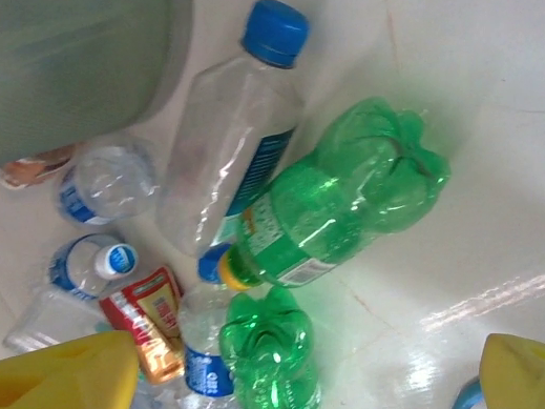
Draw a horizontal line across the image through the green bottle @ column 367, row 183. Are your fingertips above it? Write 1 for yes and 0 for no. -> 0
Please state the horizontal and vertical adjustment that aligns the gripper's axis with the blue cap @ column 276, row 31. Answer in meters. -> left 0.015, up 0.058
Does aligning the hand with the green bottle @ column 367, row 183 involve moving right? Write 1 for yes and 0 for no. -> 1
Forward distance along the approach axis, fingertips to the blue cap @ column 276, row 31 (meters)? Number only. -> 0.140
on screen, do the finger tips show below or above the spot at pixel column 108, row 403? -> above
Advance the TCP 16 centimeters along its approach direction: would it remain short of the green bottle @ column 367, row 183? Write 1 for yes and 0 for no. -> 0
